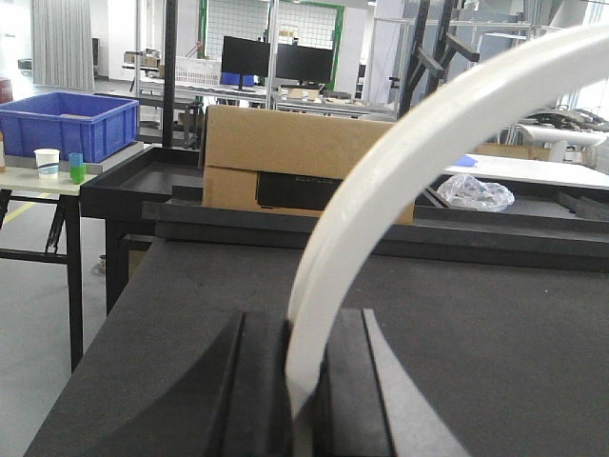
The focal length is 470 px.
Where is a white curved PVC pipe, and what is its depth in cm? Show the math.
Location: (529, 75)
Endpoints: (293, 326), (564, 30)
Size in the image = √((564 - 293)² + (326 - 30)²) = 401 px
Actual size ≈ 6.9 cm
Distance from the camera = focal length × actual size / size in the image = 470 × 6.9 / 401 = 8.1 cm
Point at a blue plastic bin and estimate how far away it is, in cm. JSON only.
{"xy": [93, 126], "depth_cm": 147.0}
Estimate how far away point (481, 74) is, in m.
0.081
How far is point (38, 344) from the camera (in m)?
1.775
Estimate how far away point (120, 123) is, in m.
1.663
